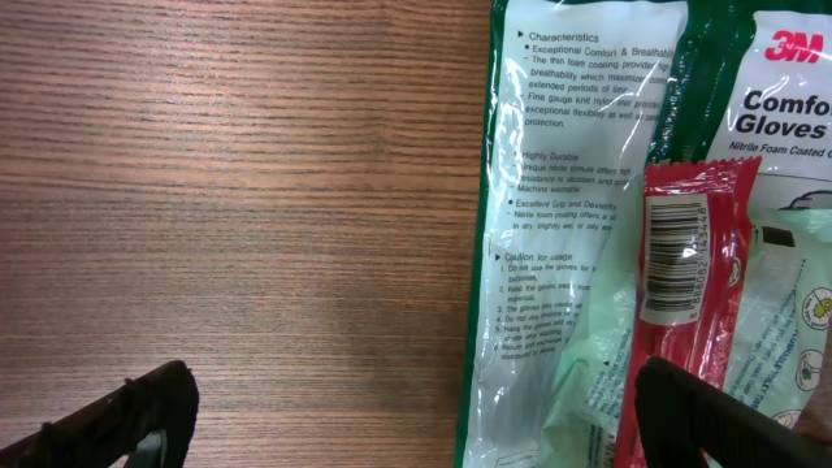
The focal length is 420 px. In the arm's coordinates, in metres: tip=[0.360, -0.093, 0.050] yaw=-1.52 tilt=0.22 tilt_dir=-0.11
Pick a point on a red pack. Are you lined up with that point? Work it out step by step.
Red pack: pixel (697, 222)
Spot straight below the gripper: (409, 288)
Offset right in the picture: about 0.066 m
Offset up in the picture: about 0.036 m
Picture right, in the arm's axes = (cos(yaw), sin(yaw)) = (cos(-1.52), sin(-1.52)) = (0.051, -0.999)
Picture up, in the arm's axes = (-sin(yaw), cos(yaw)) = (0.999, 0.051)
Move = offset right * picture right + offset up * picture up = 0.066 * (0.051, -0.999) + 0.036 * (0.999, 0.051) = (0.039, -0.064) m
Goal = tip + move = (0.360, -0.093) + (0.039, -0.064) = (0.399, -0.157) m
Length of the move = sqrt(0.039^2 + (-0.064)^2) = 0.075 m
Lined up (within 0.02 m)? 0.075 >= 0.02, so no
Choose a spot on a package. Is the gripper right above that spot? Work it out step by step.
Package: pixel (579, 69)
Spot straight below the gripper: (409, 288)
Offset right in the picture: about 0.049 m
Offset up in the picture: about 0.074 m
Picture right, in the arm's axes = (cos(yaw), sin(yaw)) = (cos(-1.52), sin(-1.52)) = (0.051, -0.999)
Picture up, in the arm's axes = (-sin(yaw), cos(yaw)) = (0.999, 0.051)
Move = offset right * picture right + offset up * picture up = 0.049 * (0.051, -0.999) + 0.074 * (0.999, 0.051) = (0.076, -0.045) m
Goal = tip + move = (0.360, -0.093) + (0.076, -0.045) = (0.436, -0.138) m
Length of the move = sqrt(0.076^2 + (-0.045)^2) = 0.088 m
Lined up (within 0.02 m)? 0.088 >= 0.02, so no
